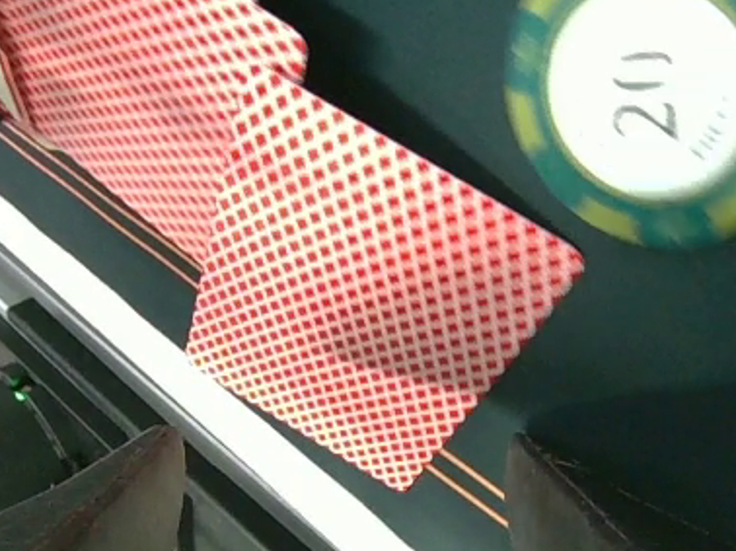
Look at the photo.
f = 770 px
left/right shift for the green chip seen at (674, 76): right 4.0 centimeters
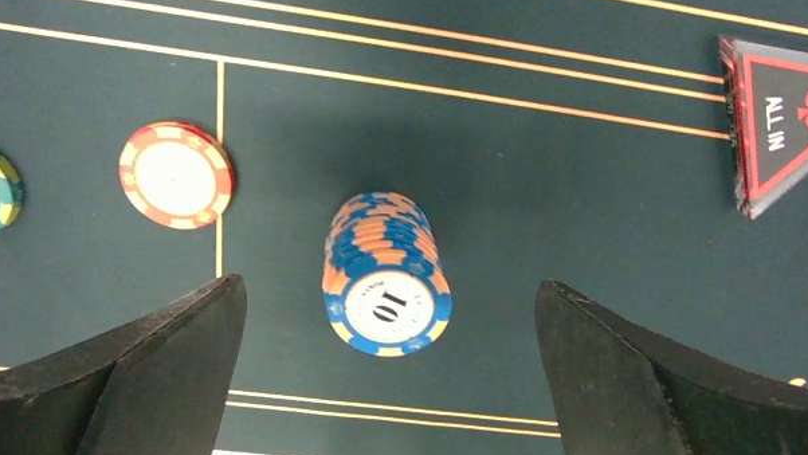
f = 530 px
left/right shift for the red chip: left 7.8 centimeters
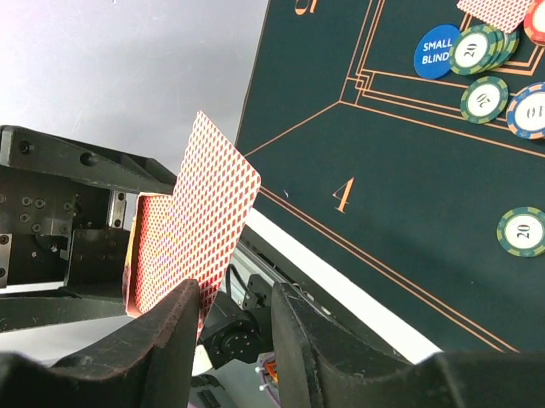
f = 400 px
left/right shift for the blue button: right 18.9 centimeters
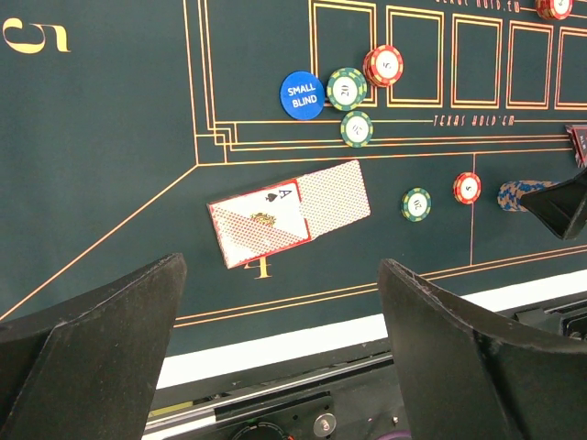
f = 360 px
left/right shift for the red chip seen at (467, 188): right 22.4 centimeters
